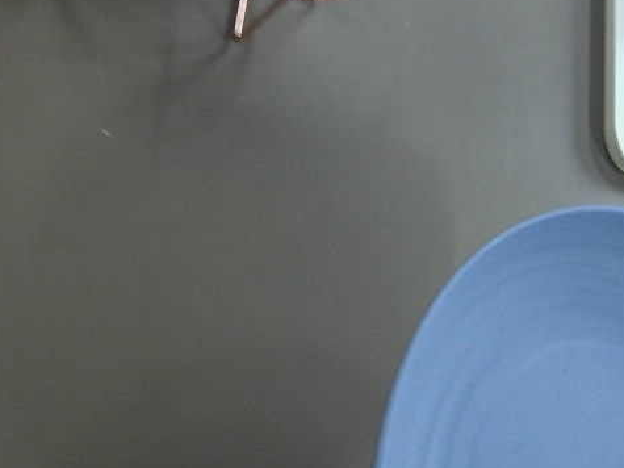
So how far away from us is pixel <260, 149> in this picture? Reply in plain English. It's 11.5 in away.
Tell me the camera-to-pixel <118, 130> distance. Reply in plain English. Its depth is about 10.2 in.
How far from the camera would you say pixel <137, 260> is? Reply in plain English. About 10.2 in from the camera.
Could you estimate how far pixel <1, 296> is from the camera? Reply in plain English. It's 9.2 in away.
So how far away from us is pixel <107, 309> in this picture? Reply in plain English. The depth is 9.9 in.
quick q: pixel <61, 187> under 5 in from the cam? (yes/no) no
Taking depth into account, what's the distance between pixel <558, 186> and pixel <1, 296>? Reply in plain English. Roughly 12.7 in.
